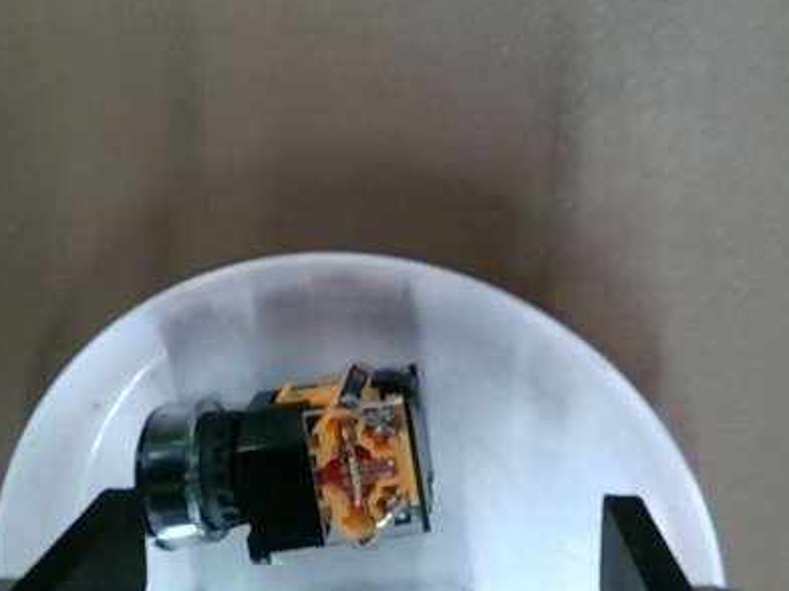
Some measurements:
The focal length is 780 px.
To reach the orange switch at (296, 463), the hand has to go left.
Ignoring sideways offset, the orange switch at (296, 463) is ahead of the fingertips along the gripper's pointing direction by 10 mm.
